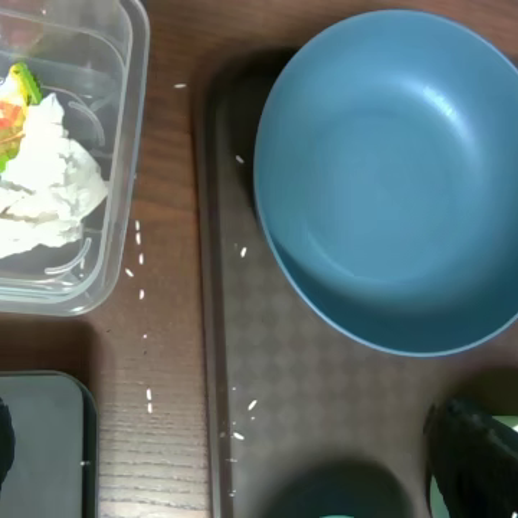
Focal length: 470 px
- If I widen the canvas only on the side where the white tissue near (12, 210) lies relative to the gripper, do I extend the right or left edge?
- left
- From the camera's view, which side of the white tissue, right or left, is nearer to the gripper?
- right
